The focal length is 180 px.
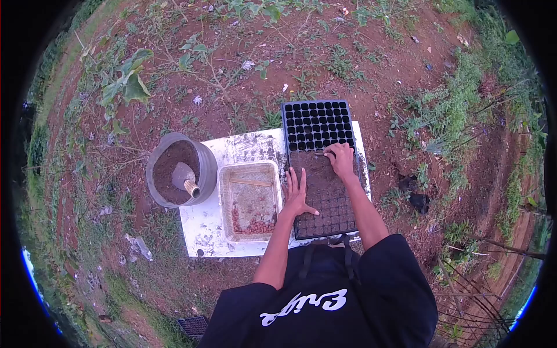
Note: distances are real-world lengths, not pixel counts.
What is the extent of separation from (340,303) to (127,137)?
2.364m

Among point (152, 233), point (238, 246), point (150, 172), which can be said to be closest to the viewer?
point (150, 172)

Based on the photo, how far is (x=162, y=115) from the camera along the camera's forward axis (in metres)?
1.487

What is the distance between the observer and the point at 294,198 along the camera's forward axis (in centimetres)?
60.2

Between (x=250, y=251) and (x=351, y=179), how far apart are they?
0.477 meters

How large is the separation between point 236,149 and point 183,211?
1.194 feet

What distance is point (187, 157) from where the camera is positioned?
1.879 feet

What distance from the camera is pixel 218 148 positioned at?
0.702 metres

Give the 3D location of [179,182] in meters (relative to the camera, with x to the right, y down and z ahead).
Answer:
(-0.378, 0.024, 0.553)

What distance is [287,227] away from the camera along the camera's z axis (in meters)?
0.500

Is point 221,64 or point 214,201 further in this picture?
point 221,64

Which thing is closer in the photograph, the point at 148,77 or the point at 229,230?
the point at 229,230

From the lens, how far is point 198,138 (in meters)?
1.350

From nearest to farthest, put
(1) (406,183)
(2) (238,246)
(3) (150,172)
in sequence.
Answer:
(3) (150,172) < (2) (238,246) < (1) (406,183)

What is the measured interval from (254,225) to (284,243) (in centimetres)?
24.5

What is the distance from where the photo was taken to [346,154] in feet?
1.896

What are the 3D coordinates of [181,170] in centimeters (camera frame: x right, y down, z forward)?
(-37.2, -1.7, 56.2)

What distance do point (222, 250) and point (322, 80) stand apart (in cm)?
151.8

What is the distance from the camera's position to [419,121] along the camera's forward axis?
113.0cm

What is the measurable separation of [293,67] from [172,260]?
2.225 metres

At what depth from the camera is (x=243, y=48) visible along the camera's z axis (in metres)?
1.486

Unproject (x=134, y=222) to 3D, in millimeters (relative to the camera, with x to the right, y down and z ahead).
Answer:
(-1762, 544, 1456)

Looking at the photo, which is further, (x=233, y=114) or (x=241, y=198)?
(x=233, y=114)
